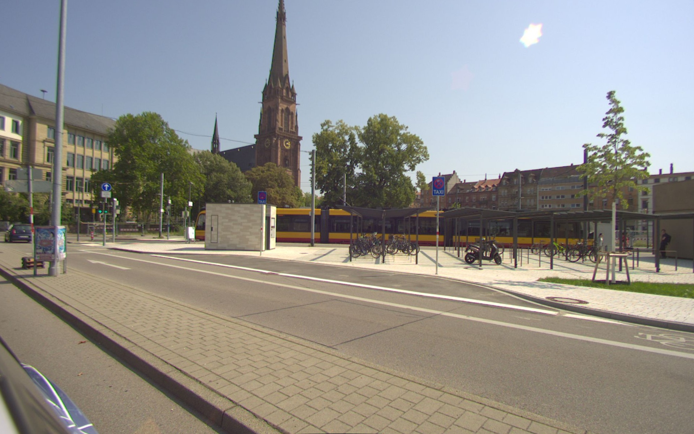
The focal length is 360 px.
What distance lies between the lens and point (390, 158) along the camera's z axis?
6075cm

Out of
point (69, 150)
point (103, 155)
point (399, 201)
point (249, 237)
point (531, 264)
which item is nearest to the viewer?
point (531, 264)

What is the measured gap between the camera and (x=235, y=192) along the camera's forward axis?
75.3m

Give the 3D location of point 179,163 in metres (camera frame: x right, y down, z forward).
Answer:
(-28.56, -8.94, 63.70)

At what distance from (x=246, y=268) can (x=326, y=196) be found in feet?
162

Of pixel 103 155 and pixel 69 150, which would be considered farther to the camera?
pixel 103 155

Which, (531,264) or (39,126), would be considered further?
(39,126)

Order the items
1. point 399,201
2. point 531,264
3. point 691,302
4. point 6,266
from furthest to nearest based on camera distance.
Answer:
point 399,201 > point 531,264 > point 6,266 > point 691,302

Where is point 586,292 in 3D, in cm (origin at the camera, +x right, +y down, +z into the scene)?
(610, 185, 897)

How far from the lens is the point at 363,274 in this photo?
38.1 ft

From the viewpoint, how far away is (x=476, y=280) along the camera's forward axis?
34.1 ft

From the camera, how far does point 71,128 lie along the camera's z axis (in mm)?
68664

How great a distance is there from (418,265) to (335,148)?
5002 cm

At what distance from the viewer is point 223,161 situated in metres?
73.8

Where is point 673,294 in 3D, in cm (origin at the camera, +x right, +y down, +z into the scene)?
(842, 195, 916)

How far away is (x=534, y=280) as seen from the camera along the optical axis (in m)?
11.6

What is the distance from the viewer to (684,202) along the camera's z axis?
21481 mm

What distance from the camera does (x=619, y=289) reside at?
10.1 metres

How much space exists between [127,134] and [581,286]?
67562 mm

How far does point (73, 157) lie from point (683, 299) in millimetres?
85933

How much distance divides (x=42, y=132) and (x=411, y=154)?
211ft

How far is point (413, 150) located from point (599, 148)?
48670 millimetres
